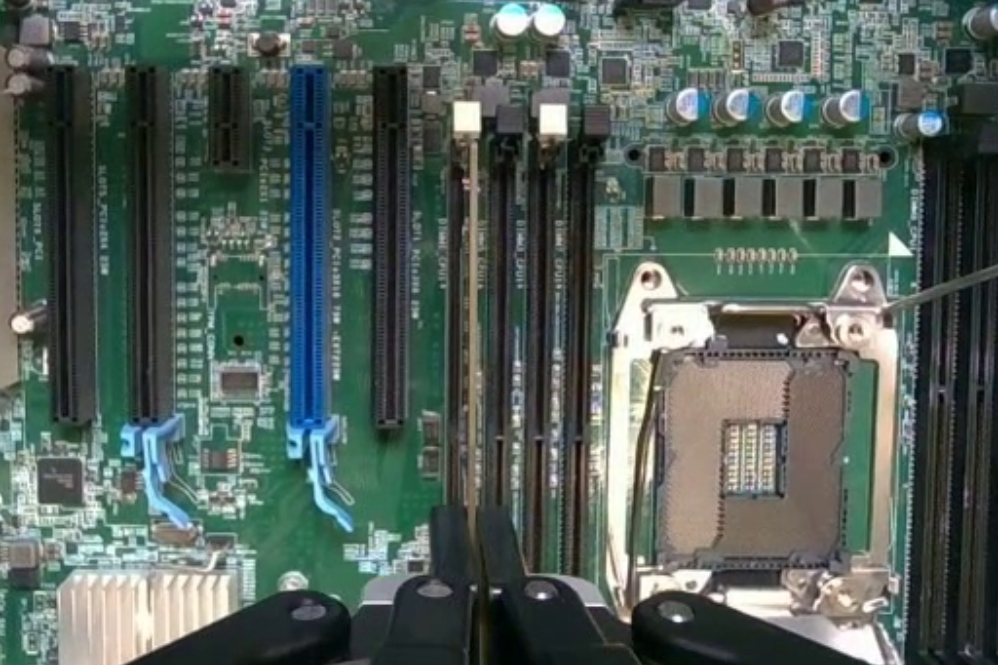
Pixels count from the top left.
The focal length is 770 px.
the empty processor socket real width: 4.8cm
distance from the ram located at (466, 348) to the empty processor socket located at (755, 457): 8.3cm
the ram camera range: 20.1cm
